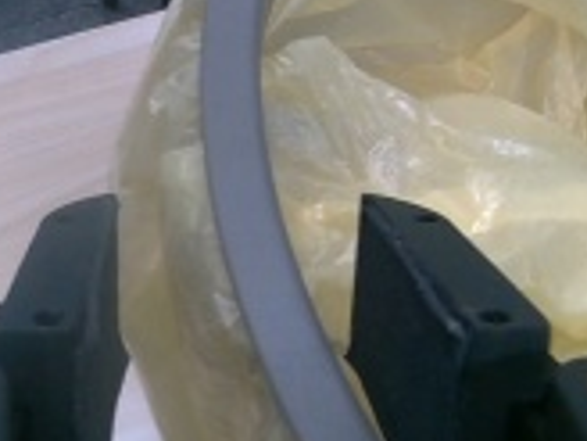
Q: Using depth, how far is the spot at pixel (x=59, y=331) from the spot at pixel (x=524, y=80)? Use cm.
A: 14.2 centimeters
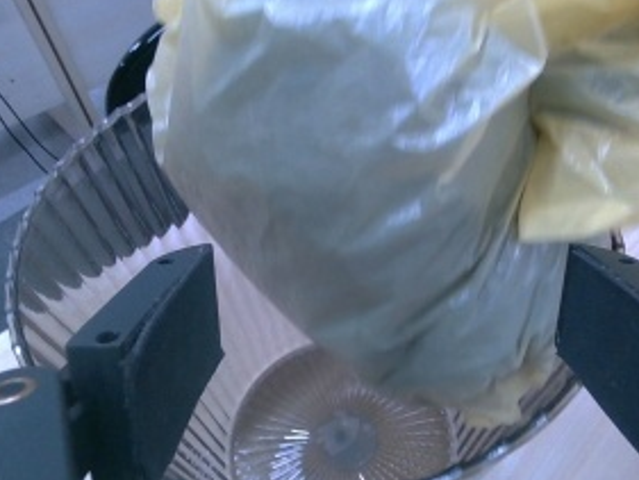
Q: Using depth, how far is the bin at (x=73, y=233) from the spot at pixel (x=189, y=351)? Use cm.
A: 13.2 centimeters
